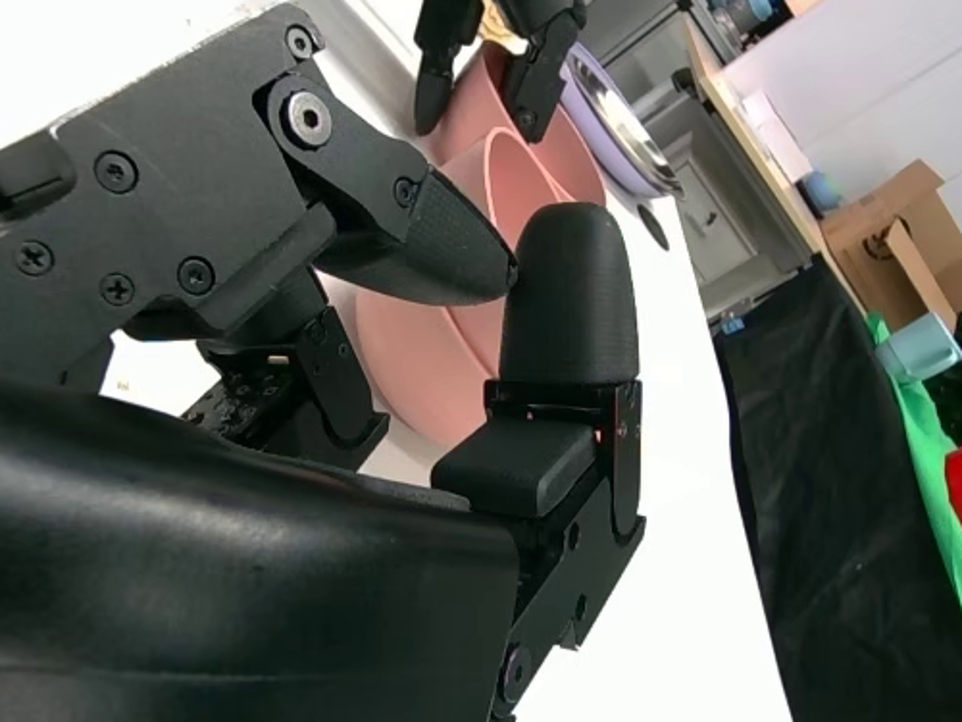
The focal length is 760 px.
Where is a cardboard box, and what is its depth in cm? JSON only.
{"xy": [899, 247], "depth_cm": 188.6}
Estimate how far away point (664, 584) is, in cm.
41.7
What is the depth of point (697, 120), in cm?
191.8
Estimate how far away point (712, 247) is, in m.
2.017
